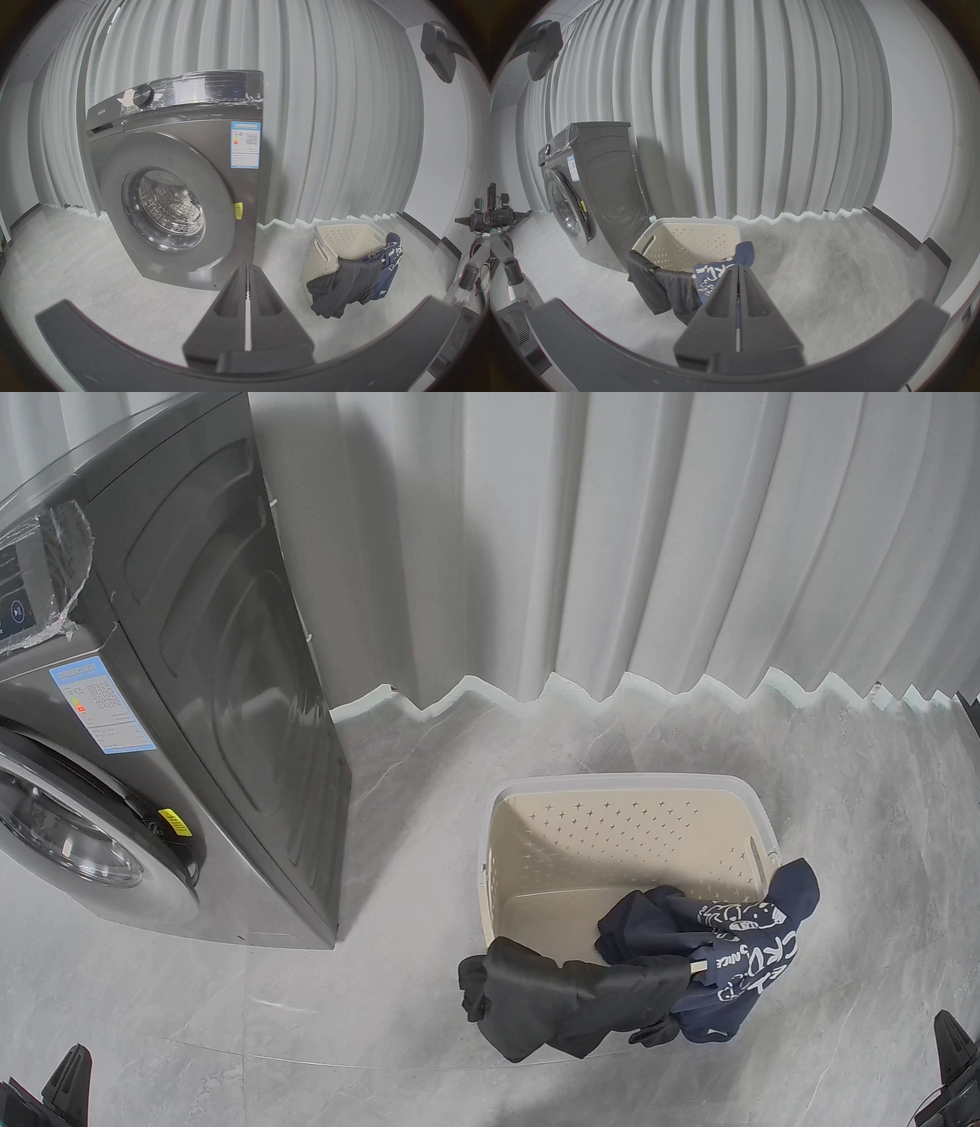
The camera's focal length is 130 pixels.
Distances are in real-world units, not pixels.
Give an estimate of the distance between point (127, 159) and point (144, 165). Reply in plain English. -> Estimated: 6.0 centimetres.
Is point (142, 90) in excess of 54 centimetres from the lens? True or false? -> false
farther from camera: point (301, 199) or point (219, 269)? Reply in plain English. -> The more distant is point (301, 199).
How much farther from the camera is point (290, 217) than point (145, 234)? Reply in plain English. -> Something like 64.5 centimetres.
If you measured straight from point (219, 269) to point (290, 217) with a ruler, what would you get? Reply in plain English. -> Approximately 76.2 centimetres.
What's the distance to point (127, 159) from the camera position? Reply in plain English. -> Its depth is about 28.5 centimetres.
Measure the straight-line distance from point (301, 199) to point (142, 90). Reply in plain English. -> roughly 115.3 centimetres
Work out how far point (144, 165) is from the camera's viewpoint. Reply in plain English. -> Around 30.0 centimetres.
